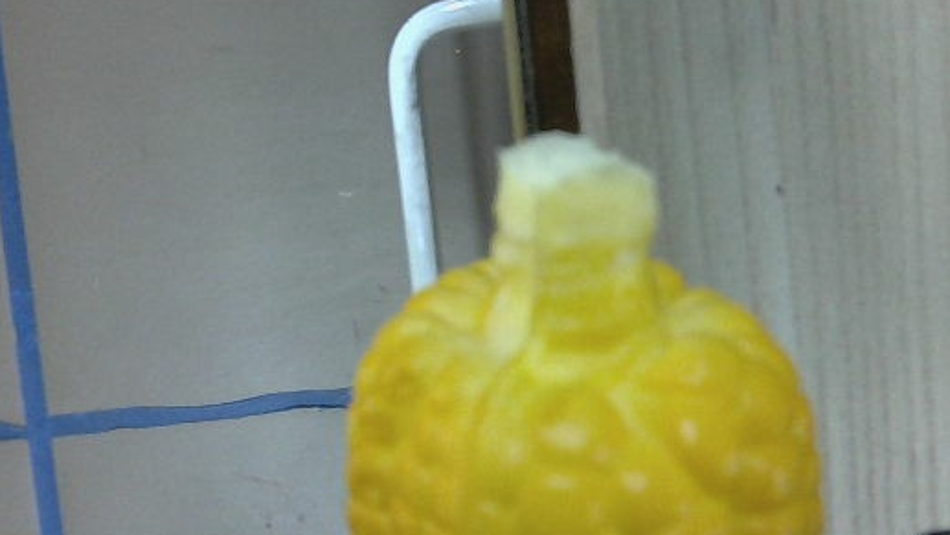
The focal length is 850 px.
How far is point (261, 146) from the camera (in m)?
0.377
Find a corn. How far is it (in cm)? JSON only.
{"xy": [585, 434], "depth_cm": 9.2}
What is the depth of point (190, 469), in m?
0.386
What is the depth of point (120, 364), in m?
0.382
